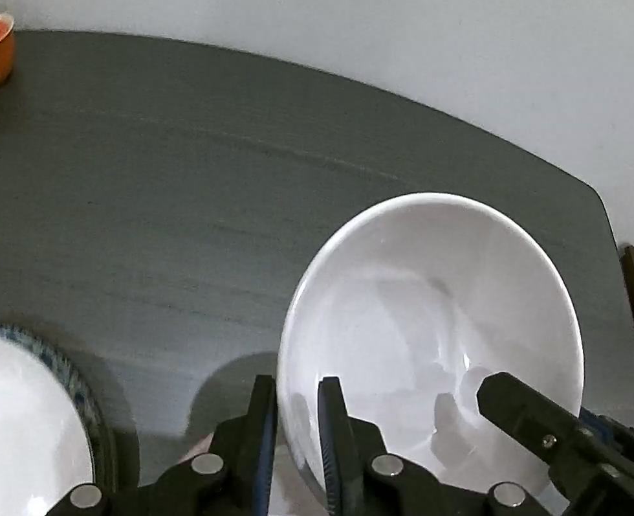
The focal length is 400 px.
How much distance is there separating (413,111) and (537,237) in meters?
0.217

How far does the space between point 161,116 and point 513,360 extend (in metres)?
0.358

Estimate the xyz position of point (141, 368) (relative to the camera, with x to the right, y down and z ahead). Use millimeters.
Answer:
(-123, 77, 253)

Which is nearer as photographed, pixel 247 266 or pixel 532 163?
pixel 247 266

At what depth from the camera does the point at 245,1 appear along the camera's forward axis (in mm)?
370

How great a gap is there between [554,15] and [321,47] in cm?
27.9

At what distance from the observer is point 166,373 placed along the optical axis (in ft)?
0.844

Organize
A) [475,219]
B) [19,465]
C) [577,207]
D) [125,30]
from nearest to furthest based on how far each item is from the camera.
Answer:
[475,219]
[19,465]
[125,30]
[577,207]

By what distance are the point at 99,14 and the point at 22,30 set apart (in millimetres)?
126

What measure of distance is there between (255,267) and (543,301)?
0.733 ft

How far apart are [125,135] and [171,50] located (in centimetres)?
14.5

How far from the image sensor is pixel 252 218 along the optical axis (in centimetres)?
33.0

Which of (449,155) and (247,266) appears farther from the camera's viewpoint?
(449,155)

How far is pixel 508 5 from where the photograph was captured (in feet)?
1.096

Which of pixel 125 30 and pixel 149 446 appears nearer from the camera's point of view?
pixel 149 446

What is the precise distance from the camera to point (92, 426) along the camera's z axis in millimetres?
190

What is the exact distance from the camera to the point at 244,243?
31.8cm

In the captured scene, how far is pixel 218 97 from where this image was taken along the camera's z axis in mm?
382

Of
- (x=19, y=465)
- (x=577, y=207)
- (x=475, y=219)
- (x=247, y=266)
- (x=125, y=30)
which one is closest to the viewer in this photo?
(x=475, y=219)

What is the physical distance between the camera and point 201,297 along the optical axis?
28.9 centimetres

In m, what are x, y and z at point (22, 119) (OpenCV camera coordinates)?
(-0.295, -0.146, 0.306)

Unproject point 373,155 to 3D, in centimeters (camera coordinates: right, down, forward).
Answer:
(6.0, -10.7, 40.5)

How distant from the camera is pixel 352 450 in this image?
0.082 m
